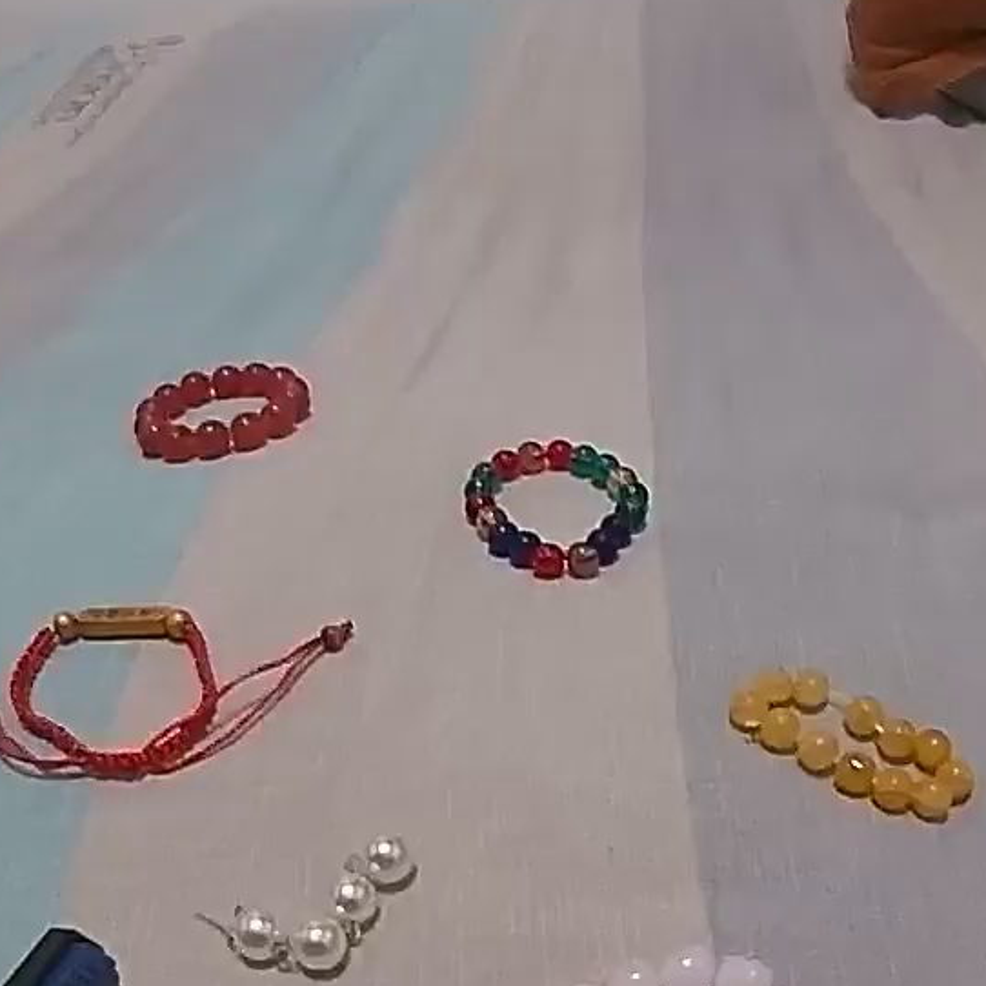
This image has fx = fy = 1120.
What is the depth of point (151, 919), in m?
0.232
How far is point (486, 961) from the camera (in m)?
0.226
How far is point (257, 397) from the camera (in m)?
0.431
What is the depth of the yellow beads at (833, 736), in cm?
28.0
